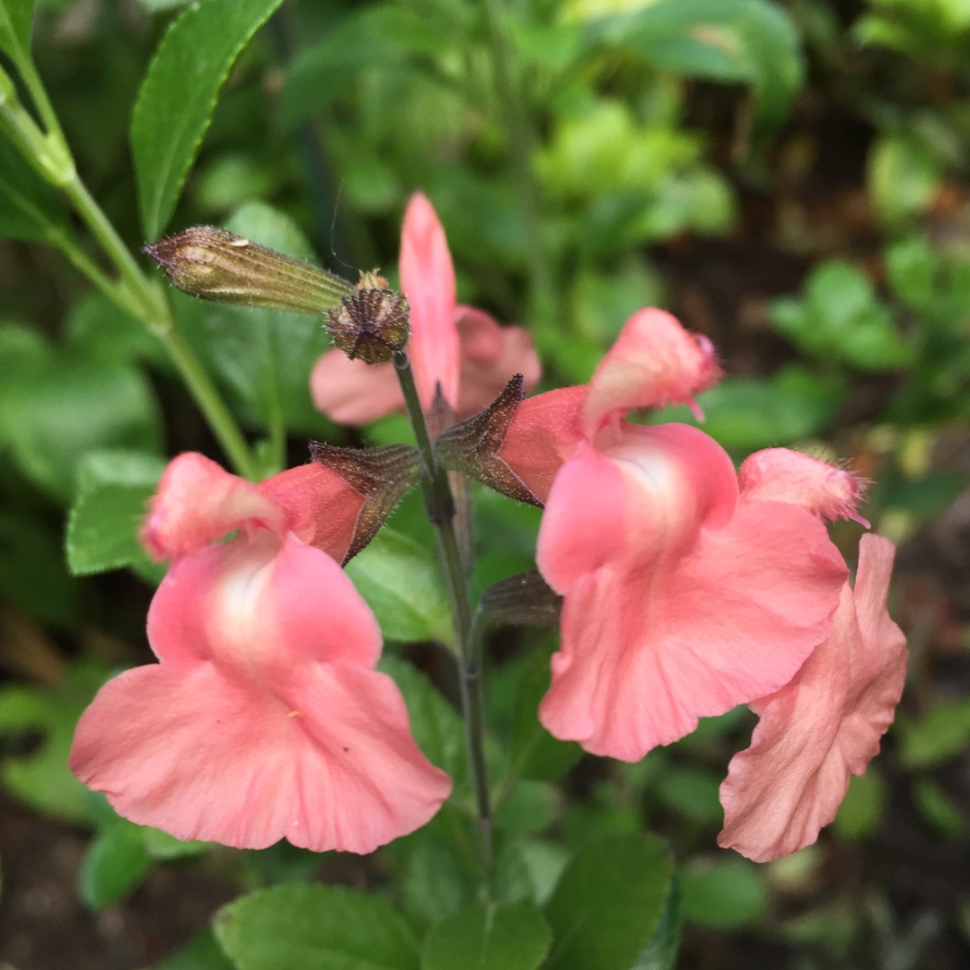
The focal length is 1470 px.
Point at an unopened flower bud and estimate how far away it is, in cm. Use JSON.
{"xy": [244, 273], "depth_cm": 8.2}
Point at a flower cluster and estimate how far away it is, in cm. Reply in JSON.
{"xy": [606, 544], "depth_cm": 7.3}
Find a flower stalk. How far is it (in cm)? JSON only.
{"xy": [460, 603], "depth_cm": 8.8}
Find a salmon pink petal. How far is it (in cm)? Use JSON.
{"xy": [260, 756], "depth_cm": 7.5}
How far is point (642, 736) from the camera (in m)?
0.073
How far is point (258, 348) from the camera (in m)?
0.123
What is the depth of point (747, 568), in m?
0.075
